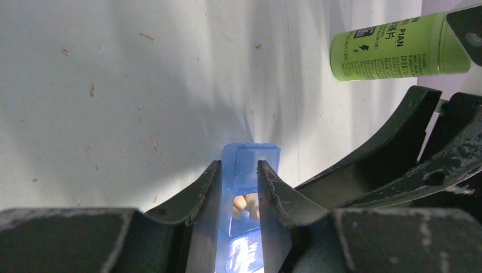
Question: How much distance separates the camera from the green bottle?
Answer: 195 mm

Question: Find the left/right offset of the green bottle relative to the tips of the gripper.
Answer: 137 mm to the right

